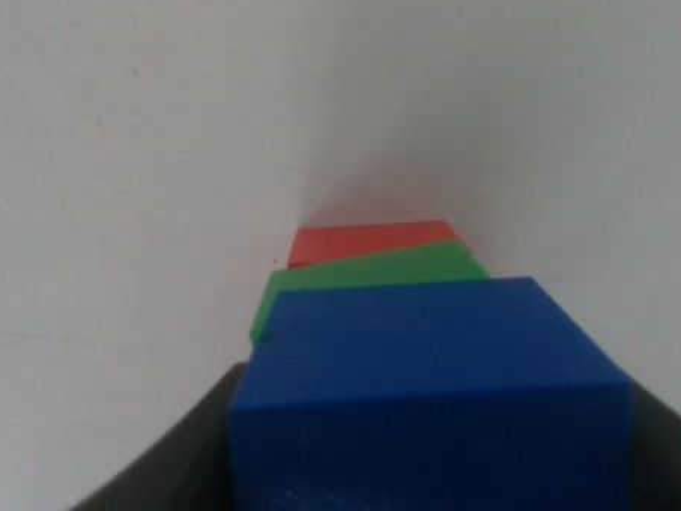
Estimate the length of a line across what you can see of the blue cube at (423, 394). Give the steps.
Actual size ≈ 5.7 cm
Edge pixels: (235, 394), (632, 394)
Size in the image = 632 - 235 = 397 px
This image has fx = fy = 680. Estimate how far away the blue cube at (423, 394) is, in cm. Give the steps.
Distance from the camera = focal length * actual size / size in the image = 680 * 5.7 / 397 = 9.8 cm
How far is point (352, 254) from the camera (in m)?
0.20
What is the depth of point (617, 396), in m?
0.10
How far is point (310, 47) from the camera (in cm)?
21.5
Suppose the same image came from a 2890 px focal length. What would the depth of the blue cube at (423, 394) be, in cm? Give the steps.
Distance from the camera = focal length * actual size / size in the image = 2890 * 5.7 / 397 = 41.5 cm
